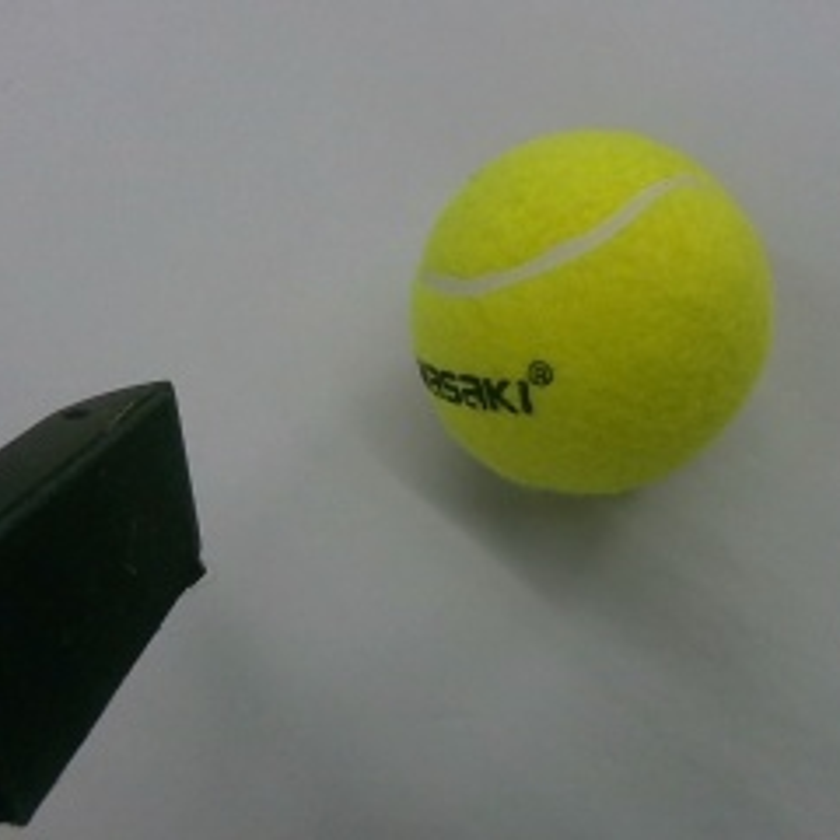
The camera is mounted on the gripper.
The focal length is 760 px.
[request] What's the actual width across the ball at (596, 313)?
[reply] Best guess: 61 mm.
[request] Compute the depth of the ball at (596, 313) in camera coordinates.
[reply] Approximately 113 mm.
